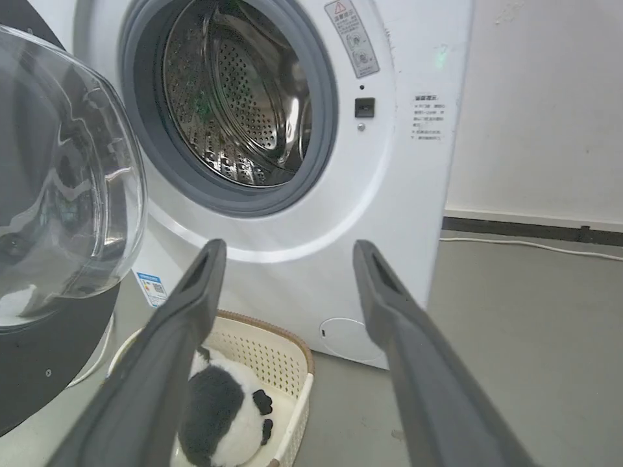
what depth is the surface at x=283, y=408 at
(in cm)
52.7cm.
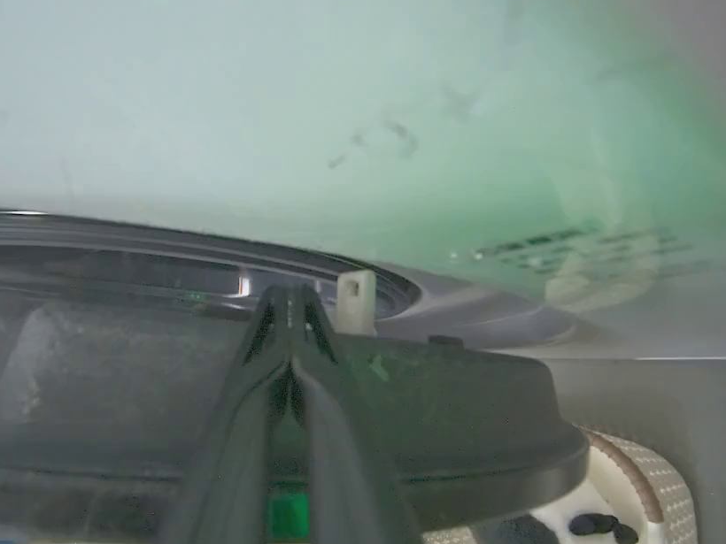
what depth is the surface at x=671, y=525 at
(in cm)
36.5cm.
